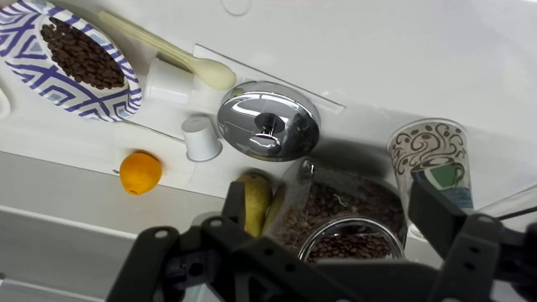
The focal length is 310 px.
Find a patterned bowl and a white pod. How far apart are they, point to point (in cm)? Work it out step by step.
Patterned bowl: at (54, 90), depth ≈ 36.9 cm
White pod: at (201, 138), depth ≈ 38.8 cm
Offset in the image plane ≈ 18.0 cm
Depth offset = 38.8 − 36.9 = 1.9 cm
Total distance = √(offset in the image plane² + depth offset²) = √(18.0² + 1.9²) = 18.1 cm
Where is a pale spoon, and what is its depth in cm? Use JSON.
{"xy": [214, 73], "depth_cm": 33.5}
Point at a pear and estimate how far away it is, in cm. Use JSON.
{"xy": [256, 203], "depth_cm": 45.3}
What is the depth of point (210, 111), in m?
0.390
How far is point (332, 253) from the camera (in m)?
0.351
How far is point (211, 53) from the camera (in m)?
0.320
